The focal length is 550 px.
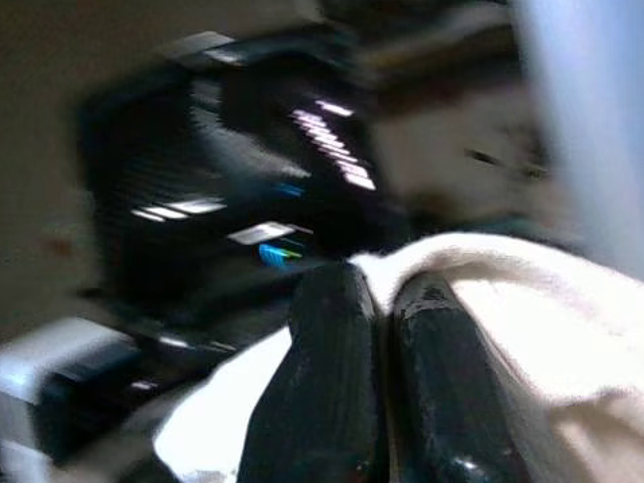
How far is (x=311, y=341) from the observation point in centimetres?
7.1

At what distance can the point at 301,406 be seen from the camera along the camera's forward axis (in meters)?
0.062

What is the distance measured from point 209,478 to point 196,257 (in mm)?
774

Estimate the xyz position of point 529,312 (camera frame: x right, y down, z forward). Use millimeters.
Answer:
(34, 12, 87)

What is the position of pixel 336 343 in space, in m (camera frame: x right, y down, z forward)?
(0.002, 0.013, 0.070)

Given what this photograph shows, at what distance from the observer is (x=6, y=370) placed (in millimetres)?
193

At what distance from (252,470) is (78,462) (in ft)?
0.584

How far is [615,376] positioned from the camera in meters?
0.081

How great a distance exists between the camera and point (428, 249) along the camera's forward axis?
9.0 cm

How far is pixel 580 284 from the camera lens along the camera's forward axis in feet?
0.279

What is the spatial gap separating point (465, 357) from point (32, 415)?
0.584ft

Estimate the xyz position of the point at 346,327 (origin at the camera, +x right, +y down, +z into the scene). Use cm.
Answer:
(0.3, 1.2, 7.3)

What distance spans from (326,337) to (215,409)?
0.158ft

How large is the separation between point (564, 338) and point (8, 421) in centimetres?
19.4

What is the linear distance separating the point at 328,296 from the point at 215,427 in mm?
43

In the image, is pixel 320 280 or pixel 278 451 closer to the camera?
pixel 278 451

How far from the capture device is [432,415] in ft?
0.199

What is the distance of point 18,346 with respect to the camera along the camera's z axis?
206 millimetres

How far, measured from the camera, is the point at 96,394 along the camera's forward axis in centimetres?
20.8
